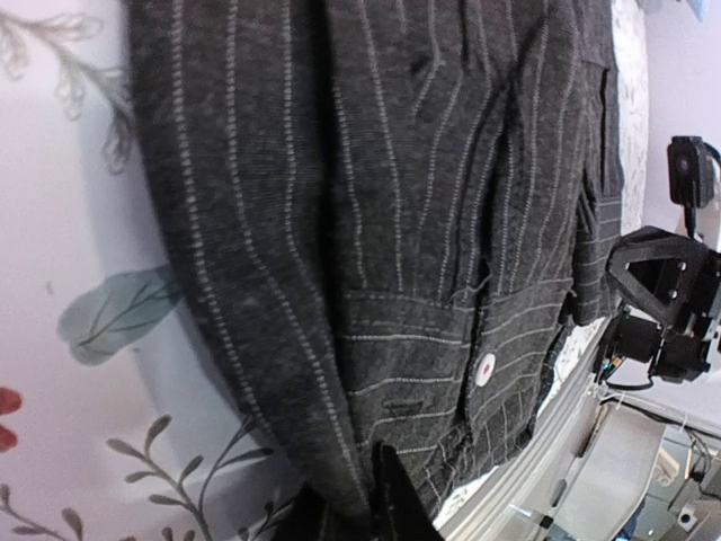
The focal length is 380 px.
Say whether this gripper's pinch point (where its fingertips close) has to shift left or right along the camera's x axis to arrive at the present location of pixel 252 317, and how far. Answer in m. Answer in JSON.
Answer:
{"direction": "left", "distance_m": 0.017}

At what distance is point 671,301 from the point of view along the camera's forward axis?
21.3 centimetres

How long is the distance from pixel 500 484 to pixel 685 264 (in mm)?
211

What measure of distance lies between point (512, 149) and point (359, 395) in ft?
0.244

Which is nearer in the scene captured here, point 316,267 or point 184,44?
point 184,44

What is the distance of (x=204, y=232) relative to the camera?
0.176 ft

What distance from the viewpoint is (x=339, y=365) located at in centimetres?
7.5

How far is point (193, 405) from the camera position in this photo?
0.220ft

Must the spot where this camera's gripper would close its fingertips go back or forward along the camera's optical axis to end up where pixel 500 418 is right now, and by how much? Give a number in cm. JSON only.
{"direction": "forward", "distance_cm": 5.4}

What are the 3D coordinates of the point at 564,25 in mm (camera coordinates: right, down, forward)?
(68, -78, 96)

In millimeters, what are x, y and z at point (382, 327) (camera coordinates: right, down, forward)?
(5, 13, 79)

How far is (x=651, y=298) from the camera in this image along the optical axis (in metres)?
0.218

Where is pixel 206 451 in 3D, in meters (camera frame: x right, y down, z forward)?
(-0.032, 0.039, 0.071)

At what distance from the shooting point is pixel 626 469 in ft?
1.833

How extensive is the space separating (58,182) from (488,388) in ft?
0.440

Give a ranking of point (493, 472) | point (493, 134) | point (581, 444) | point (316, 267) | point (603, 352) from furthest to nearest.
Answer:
point (581, 444) → point (603, 352) → point (493, 472) → point (493, 134) → point (316, 267)

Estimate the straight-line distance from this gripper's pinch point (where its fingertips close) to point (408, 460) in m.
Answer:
0.017

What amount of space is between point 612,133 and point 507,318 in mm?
166

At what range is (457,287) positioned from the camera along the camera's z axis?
97 mm

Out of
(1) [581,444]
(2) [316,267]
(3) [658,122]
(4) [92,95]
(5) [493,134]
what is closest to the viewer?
(4) [92,95]

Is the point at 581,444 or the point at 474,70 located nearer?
the point at 474,70

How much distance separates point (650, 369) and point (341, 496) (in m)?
0.539

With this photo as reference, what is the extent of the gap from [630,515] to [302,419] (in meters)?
0.830

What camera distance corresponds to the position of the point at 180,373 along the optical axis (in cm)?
6.4

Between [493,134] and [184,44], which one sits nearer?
[184,44]

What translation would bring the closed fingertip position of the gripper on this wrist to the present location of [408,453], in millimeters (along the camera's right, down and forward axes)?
(14, 2, 6)

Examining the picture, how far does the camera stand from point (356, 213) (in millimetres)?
69
